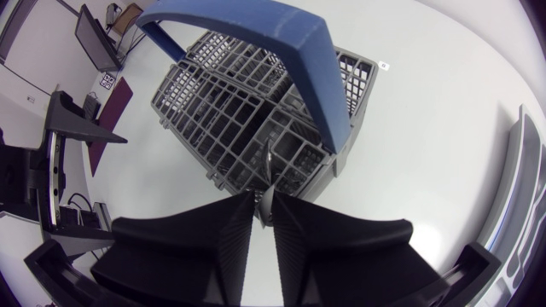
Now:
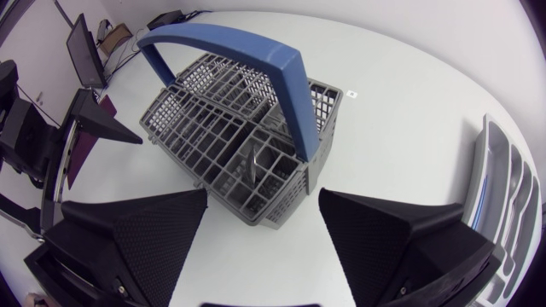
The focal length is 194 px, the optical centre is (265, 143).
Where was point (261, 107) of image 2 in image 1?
[281, 82]
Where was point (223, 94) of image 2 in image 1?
[237, 67]
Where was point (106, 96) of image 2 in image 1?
[121, 78]
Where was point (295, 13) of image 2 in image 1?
out of view
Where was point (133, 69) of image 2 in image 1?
[149, 45]
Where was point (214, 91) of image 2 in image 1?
[227, 65]
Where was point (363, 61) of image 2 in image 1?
[392, 29]
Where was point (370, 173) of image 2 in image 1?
[402, 157]
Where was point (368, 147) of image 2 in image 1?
[401, 127]
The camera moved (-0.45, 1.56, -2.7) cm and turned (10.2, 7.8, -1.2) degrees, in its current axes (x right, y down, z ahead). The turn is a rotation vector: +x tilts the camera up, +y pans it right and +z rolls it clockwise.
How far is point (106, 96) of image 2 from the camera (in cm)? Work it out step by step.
Same point in image 1: (121, 78)
Lens distortion: too large to triangulate
Depth by eye ≈ 58.9 cm
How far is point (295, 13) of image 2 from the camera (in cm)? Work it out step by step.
Same point in image 1: out of view, so can't triangulate
Depth by eye ≈ 51.6 cm
